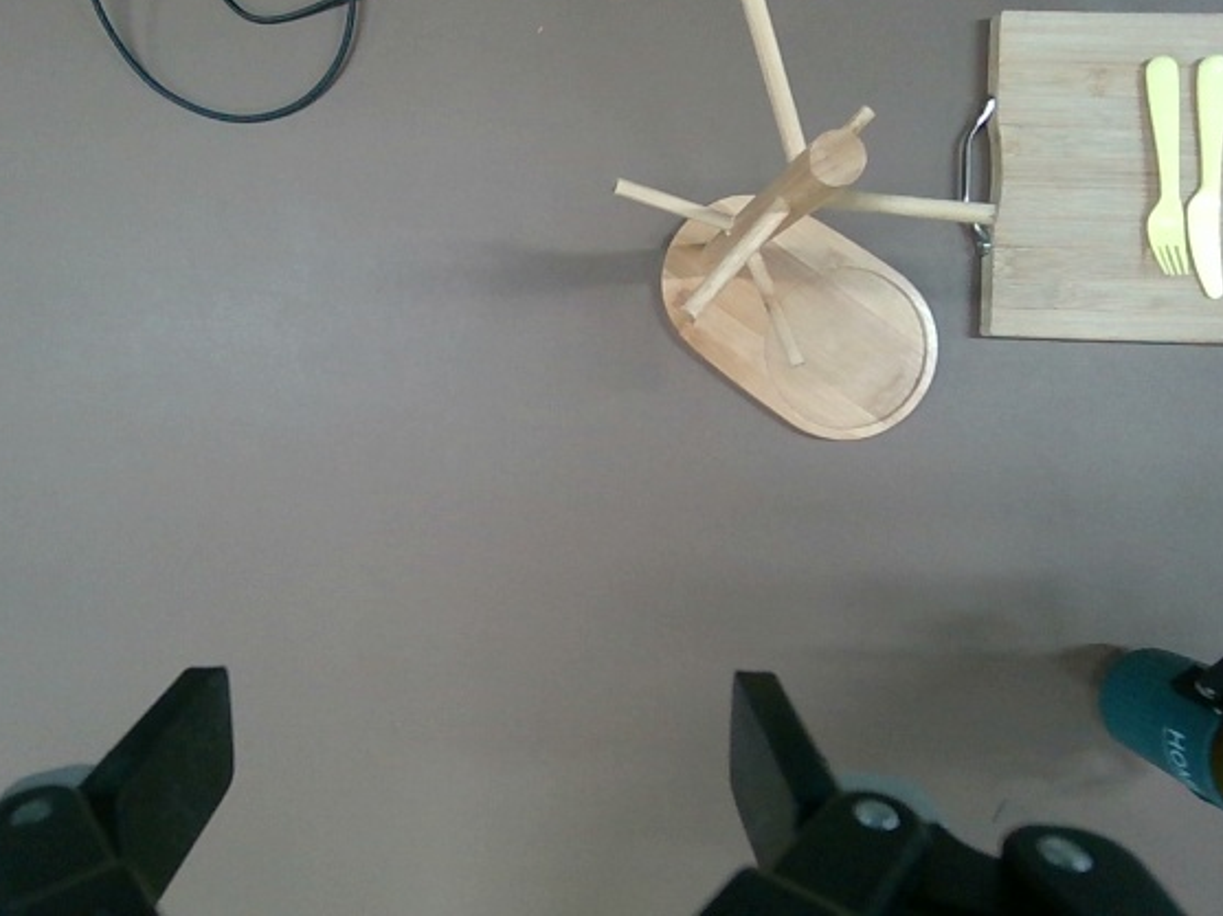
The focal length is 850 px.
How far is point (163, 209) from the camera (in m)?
0.657
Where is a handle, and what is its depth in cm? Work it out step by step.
Position in the image: (1164, 75)
Edges: (1162, 55), (1164, 194)
Apparent size = √((1164 − 1162)² + (194 − 55)²) = 139 px
True size ≈ 10.0 cm
Depth = focal length × true size / apparent size = 850 × 10.0 / 139 = 61.2 cm
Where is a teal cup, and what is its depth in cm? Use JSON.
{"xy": [1158, 717], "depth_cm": 55.4}
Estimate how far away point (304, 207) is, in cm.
65.4
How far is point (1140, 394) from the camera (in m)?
0.636
